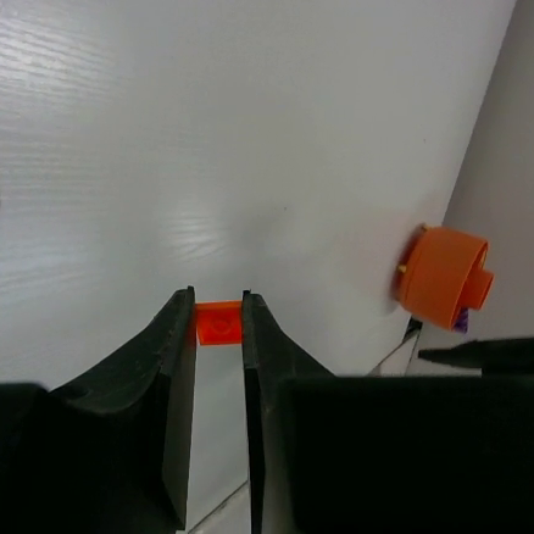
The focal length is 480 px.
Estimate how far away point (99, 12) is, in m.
0.202
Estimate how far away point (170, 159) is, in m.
0.265
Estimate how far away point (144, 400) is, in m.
0.066
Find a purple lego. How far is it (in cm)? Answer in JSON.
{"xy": [461, 324], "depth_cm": 72.9}
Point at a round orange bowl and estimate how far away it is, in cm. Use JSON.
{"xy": [441, 276], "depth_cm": 67.8}
